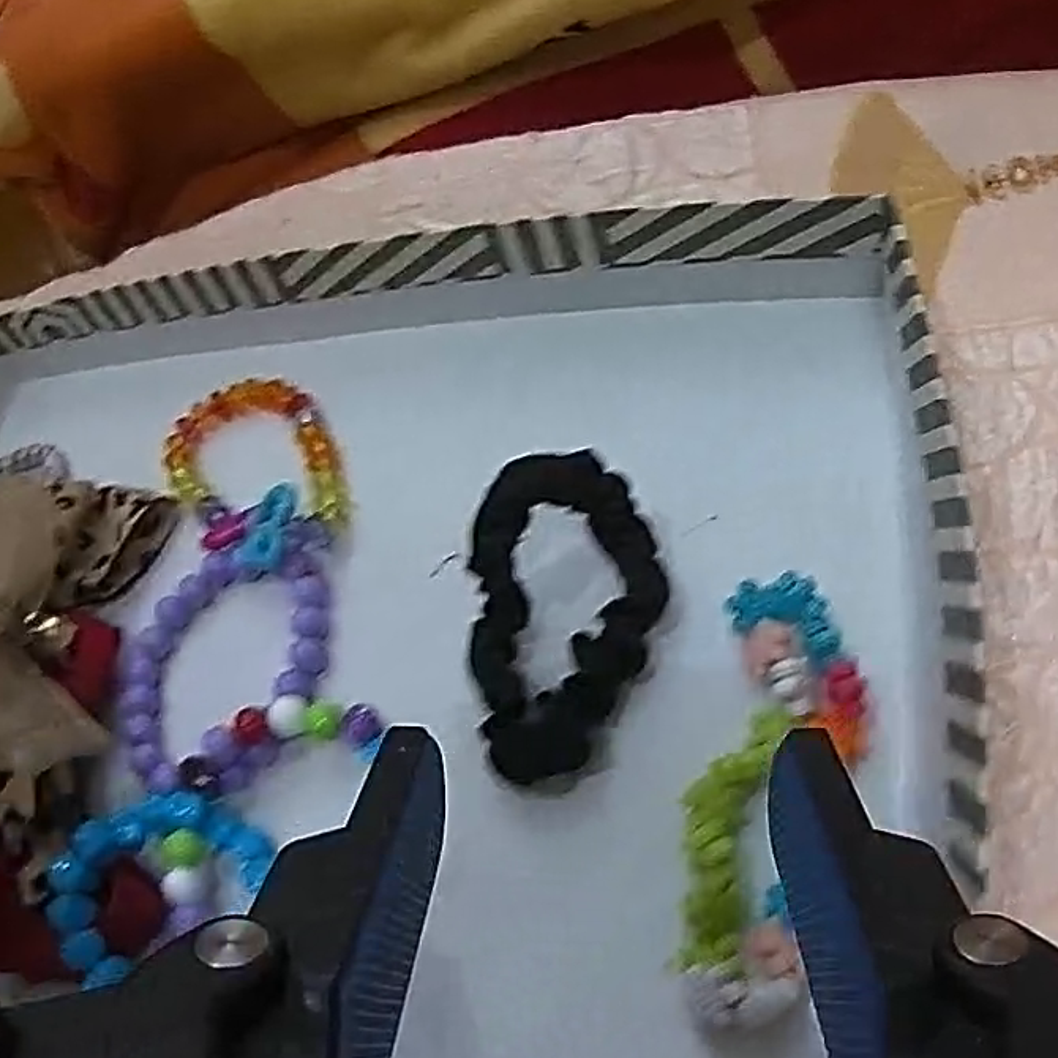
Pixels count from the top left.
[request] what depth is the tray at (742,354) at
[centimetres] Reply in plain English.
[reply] The tray at (742,354) appears at a camera distance of 26.0 cm.
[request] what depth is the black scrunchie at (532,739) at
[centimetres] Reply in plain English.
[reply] The black scrunchie at (532,739) appears at a camera distance of 20.3 cm.
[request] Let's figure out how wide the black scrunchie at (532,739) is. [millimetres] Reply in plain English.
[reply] To fit around the black scrunchie at (532,739), the fingers should spread 41 mm.
